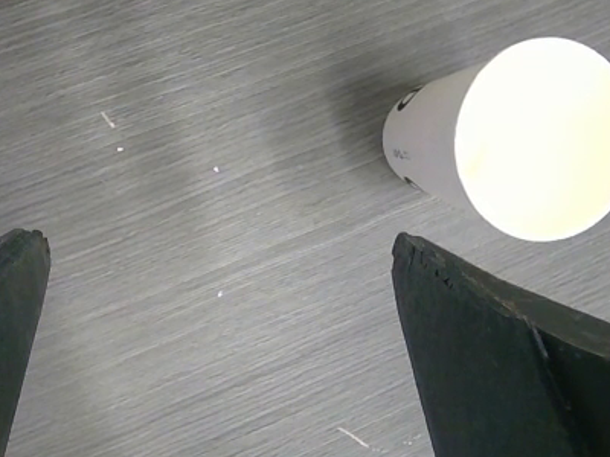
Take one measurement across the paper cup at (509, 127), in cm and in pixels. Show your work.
Actual size ≈ 8.3 cm
Edge pixels: (482, 66), (559, 238)
Size in pixels = √((559 - 482)² + (238 - 66)²) = 188 px
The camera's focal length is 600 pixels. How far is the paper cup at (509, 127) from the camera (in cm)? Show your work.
Depth = focal length · actual size / size in pixels = 600 · 8.3 / 188 = 26.5 cm
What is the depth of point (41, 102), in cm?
32.9
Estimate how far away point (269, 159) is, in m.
0.350
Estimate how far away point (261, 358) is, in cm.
35.6
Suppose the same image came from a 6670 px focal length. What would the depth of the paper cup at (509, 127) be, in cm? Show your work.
Depth = focal length · actual size / size in pixels = 6670 · 8.3 / 188 = 294.5 cm
